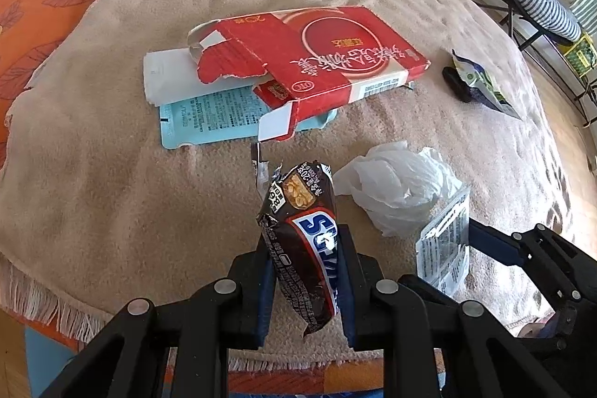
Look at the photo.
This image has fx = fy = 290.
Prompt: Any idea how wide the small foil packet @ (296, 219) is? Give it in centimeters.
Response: Around 2.4 cm

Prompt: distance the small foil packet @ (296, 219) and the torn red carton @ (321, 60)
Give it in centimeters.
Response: Around 8.6 cm

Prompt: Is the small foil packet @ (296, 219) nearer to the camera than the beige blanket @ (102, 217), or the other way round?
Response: The small foil packet

